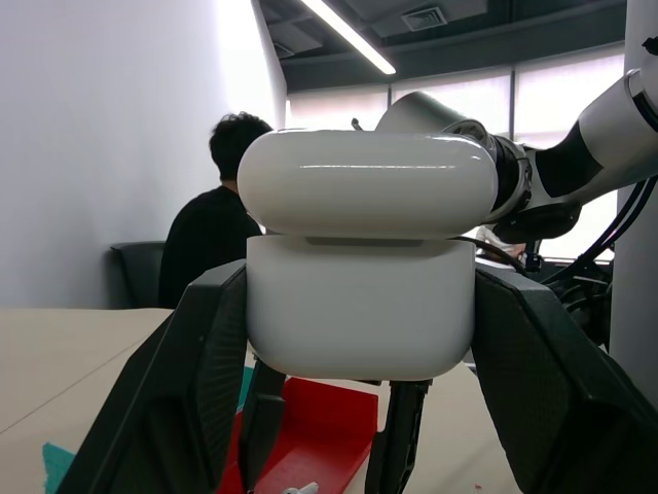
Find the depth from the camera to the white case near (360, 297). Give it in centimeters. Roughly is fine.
Roughly 9 cm from the viewpoint.
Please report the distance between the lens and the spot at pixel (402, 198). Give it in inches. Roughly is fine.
About 3 in.
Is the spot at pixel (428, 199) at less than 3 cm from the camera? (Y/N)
N
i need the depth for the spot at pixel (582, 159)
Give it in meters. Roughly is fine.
Close to 0.30 m.
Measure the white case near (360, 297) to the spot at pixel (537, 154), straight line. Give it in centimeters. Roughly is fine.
My estimate is 30 cm.
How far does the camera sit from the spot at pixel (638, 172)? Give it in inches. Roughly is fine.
I'd estimate 11 in.
